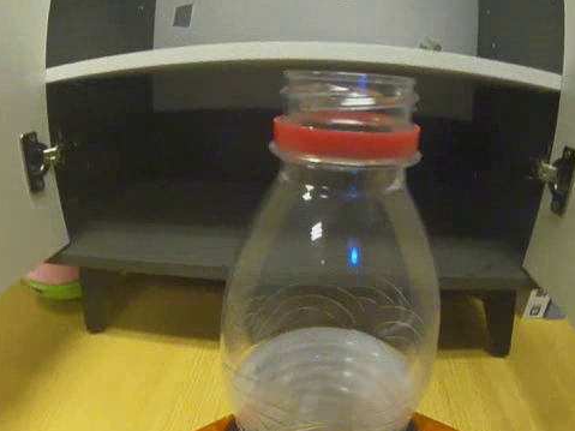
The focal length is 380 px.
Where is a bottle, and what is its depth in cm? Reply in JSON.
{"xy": [331, 305], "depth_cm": 7.8}
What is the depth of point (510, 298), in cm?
33.5
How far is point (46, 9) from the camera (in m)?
0.208
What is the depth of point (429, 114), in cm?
47.1
